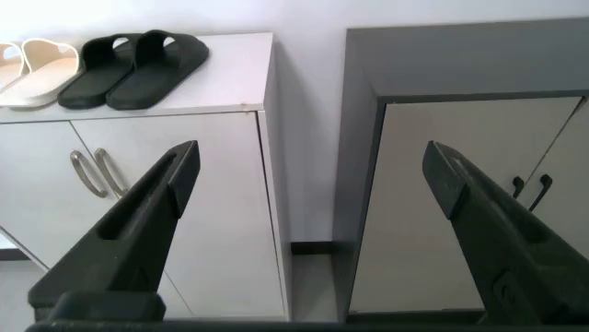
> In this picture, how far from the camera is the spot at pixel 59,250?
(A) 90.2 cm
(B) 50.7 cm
B
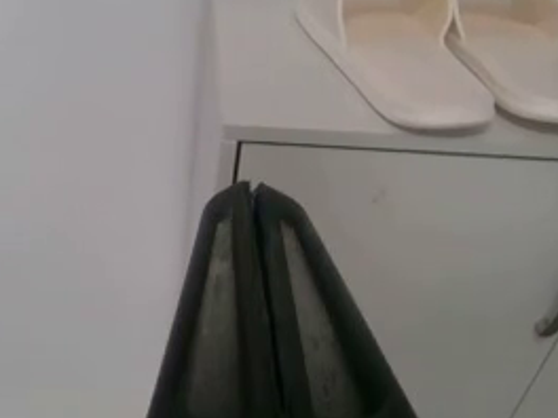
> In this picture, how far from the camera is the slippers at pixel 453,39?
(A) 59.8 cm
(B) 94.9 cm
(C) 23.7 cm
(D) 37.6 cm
D
